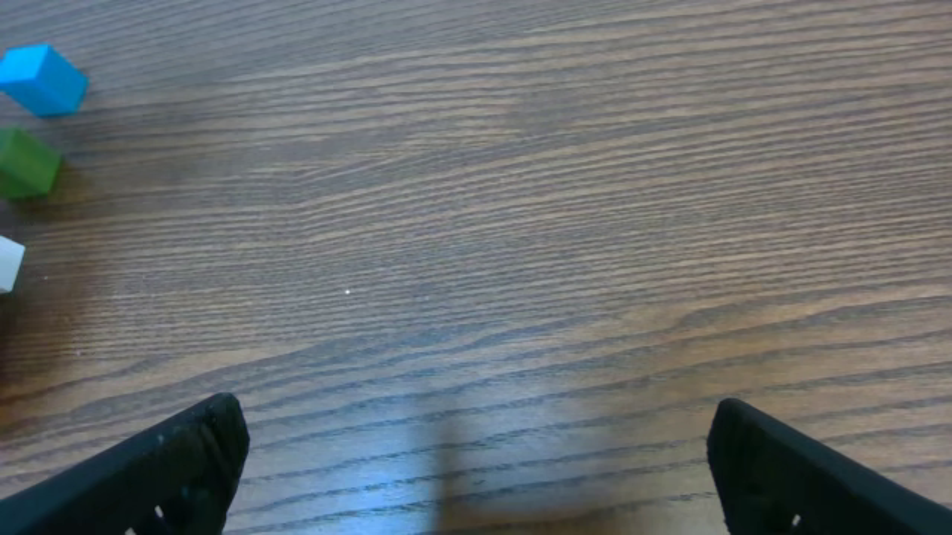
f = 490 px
1. Compute the up-down displacement of the green cube at (31,161) from the gripper's pointing axis in the gripper's frame.
up: 0.5 centimetres
2. In the approach direction, what's the distance between the fingertips and the green cube at (31,161)?
17.5 centimetres
3. Please give the three-axis offset from the jaws to the blue cube at (40,80).
left: 24.9 centimetres; up: 4.0 centimetres; forward: 21.4 centimetres
4. How far apart sideways are the gripper tips and the green cube at (31,161), and in what direction?
left: 23.6 centimetres
